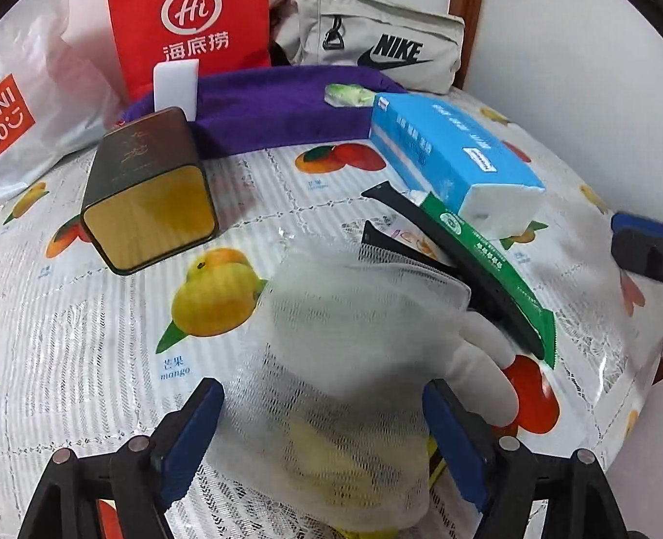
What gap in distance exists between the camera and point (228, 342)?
144mm

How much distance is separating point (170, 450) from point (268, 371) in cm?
5.1

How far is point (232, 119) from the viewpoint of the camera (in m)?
0.235

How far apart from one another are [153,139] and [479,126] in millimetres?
260

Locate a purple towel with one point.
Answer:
[279, 107]

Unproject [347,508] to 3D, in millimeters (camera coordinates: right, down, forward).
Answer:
(7, 89, 85)

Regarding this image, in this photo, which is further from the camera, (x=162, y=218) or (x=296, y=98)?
(x=296, y=98)

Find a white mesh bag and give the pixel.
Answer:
(353, 354)

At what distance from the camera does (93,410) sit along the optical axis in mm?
109

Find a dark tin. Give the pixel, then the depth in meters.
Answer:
(149, 193), 0.141 meters

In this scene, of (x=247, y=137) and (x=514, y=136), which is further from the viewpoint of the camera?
(x=514, y=136)

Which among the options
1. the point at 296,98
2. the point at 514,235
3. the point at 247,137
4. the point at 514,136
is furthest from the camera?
the point at 514,136

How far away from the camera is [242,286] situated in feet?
0.551

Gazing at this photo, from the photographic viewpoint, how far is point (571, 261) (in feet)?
0.691

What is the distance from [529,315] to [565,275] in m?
0.098

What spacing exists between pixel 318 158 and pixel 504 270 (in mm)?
184

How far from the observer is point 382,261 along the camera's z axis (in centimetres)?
12.0

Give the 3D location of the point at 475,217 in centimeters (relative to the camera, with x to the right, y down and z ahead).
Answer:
(9.6, -3.7, 18.3)

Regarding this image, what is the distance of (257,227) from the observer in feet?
0.658

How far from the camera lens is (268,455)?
9.5 centimetres
